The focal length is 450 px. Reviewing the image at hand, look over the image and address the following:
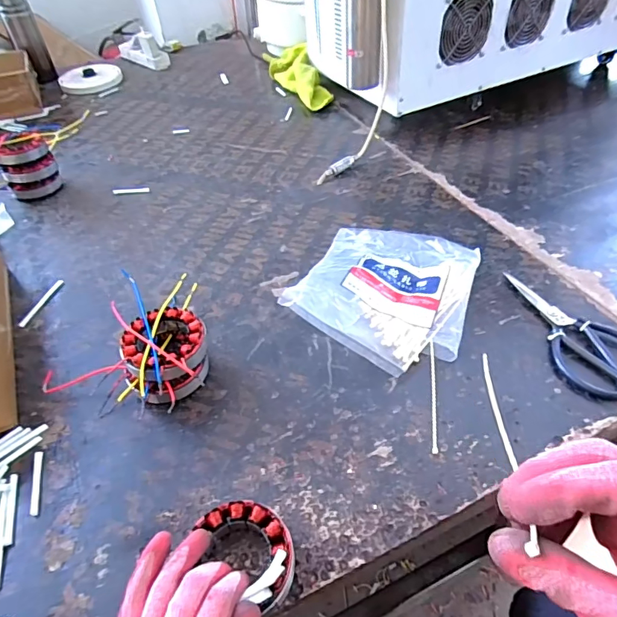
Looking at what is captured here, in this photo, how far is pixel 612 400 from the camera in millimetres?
456

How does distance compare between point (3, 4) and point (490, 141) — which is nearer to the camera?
point (490, 141)

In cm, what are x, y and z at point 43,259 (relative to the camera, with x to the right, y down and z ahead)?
(-39.2, -7.2, 66.2)

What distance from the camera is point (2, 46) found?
1.366 metres

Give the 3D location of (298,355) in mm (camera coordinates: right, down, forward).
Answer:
(-12, 55, 523)

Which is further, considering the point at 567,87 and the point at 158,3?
the point at 158,3

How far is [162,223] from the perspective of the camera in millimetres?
728

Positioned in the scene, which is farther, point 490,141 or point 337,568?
point 490,141

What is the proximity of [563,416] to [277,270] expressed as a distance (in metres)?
0.387

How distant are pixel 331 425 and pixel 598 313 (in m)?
0.357

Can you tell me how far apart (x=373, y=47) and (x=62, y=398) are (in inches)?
28.99

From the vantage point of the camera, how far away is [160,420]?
46.4 centimetres

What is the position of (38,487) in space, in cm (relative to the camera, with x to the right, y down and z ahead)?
(-25.4, 16.8, 42.0)

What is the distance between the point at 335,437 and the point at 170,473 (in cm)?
16.3

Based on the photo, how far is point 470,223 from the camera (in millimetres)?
678

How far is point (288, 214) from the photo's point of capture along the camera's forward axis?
0.730m

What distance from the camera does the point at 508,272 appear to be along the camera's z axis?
0.599 metres

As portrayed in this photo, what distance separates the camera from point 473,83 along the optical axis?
2.903 ft

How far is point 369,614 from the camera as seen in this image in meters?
0.689

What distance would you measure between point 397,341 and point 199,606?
12.90 inches

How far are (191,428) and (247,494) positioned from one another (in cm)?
9.4

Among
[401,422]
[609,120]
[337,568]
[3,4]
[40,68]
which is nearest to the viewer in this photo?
[337,568]

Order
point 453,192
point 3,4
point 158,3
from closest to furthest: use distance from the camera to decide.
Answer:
point 453,192, point 3,4, point 158,3
